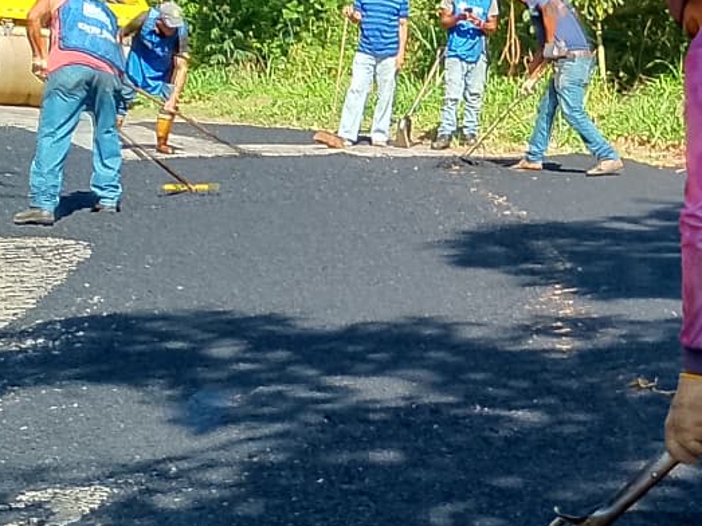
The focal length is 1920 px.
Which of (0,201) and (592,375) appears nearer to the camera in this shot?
(592,375)

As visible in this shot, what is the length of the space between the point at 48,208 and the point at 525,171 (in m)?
3.98

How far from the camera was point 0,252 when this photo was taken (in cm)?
1025

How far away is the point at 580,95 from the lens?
14.6 m

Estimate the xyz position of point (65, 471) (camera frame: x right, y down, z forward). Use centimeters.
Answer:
(-76, 57, 549)

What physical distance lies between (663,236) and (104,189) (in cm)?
348

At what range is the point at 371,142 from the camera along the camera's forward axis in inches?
666

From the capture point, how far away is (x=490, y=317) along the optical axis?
7.87 metres

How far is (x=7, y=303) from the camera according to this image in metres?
8.51

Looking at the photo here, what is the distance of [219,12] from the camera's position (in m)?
25.5

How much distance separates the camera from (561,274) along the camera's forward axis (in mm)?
9076

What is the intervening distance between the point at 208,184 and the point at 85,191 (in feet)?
2.58

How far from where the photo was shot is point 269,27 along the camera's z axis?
25076 millimetres

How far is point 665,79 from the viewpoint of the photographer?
63.2 ft

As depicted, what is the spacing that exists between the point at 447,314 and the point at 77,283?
1936 mm

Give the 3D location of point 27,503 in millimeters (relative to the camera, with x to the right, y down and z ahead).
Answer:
(-810, 619, 5157)

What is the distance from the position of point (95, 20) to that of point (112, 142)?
0.78 metres

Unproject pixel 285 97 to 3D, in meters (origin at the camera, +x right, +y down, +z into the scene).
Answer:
(-0.69, -1.83, 21.71)

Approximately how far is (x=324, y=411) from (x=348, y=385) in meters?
0.41
